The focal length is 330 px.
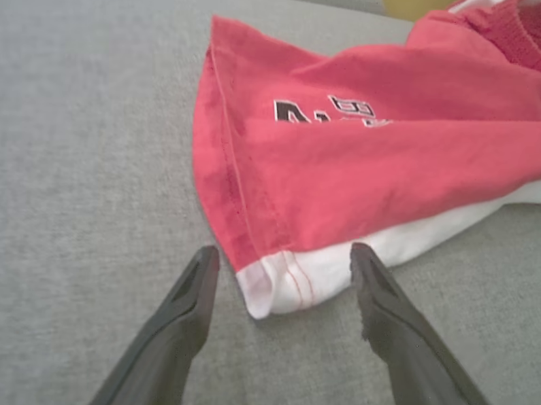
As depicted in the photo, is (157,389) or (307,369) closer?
(157,389)

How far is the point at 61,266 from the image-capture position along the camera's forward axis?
4.16 inches

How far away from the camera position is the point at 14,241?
0.107 meters

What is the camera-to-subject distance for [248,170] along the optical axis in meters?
0.130

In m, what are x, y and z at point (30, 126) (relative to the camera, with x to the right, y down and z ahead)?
(-0.097, -0.031, 0.138)

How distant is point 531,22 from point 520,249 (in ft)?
0.588

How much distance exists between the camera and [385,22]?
0.342 m

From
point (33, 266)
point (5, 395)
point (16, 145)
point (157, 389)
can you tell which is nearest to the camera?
point (157, 389)

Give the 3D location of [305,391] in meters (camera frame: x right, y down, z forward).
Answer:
(0.011, 0.059, 0.100)

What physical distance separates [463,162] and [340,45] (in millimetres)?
151

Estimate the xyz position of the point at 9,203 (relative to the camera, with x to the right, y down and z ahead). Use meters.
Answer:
(-0.089, 0.000, 0.115)

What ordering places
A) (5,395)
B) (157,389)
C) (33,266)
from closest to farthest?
(157,389), (5,395), (33,266)

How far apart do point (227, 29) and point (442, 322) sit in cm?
16.3

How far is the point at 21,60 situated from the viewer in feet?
0.537

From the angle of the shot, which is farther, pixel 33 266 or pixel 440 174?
pixel 440 174

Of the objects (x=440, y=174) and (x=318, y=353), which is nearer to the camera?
(x=318, y=353)

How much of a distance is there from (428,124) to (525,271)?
8.6 centimetres

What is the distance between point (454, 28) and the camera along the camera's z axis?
0.732 feet

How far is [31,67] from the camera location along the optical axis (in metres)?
0.161

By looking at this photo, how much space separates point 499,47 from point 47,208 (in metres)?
0.285

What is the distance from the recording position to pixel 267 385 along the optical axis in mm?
99

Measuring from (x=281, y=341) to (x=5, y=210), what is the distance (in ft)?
0.336

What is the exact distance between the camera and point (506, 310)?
13.6 cm
